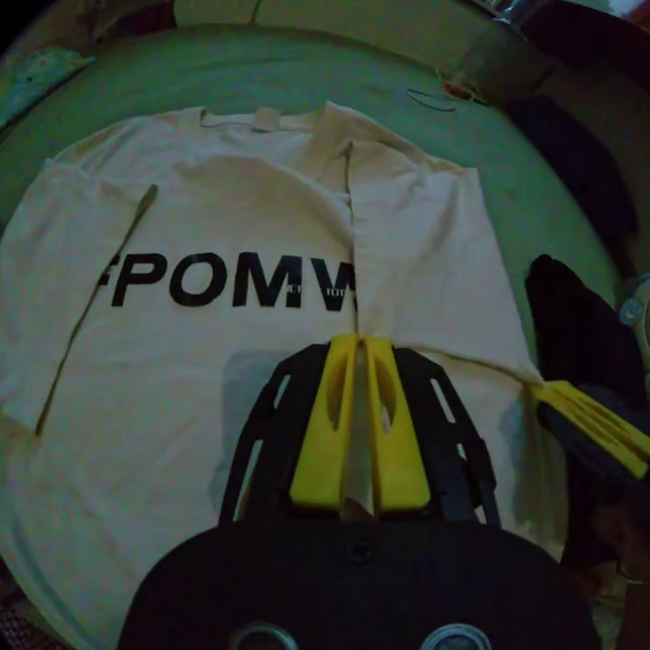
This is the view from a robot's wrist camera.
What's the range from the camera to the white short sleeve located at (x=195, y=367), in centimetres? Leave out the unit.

19.3

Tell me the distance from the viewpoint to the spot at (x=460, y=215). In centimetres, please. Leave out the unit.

30.9

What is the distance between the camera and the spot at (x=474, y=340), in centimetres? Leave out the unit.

23.5

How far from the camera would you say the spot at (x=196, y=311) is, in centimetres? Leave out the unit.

20.9

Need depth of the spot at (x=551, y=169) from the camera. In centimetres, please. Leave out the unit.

69.9

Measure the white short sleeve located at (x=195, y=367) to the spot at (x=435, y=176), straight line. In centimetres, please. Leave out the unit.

39.8

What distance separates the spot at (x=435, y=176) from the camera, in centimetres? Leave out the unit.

34.0

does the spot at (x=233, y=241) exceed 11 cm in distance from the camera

yes

